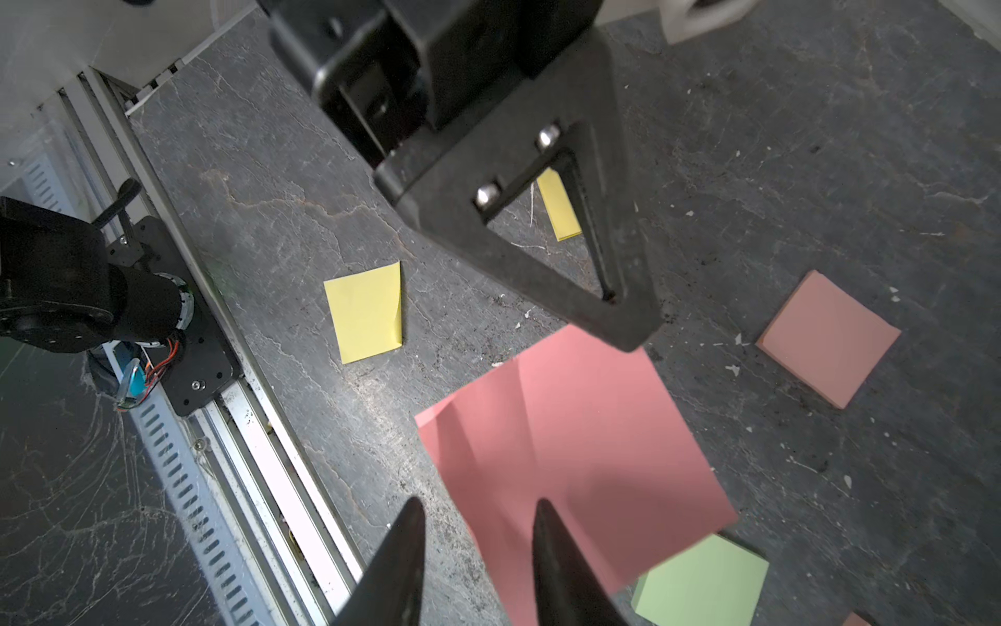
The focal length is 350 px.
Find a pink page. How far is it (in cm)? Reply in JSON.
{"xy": [568, 429], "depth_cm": 11.2}
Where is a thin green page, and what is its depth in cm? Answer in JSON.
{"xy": [704, 588], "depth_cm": 27.2}
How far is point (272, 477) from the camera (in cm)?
32.8
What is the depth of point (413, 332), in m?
0.332
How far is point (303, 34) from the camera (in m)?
0.060
